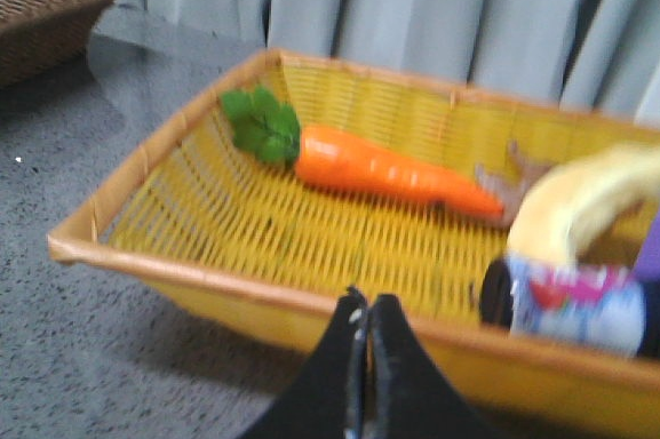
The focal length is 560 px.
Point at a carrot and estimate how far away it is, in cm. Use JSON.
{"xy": [331, 158], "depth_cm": 36.1}
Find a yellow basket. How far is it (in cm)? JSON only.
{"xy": [256, 250], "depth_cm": 31.0}
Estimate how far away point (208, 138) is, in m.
0.325
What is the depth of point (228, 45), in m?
0.630
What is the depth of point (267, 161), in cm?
37.8
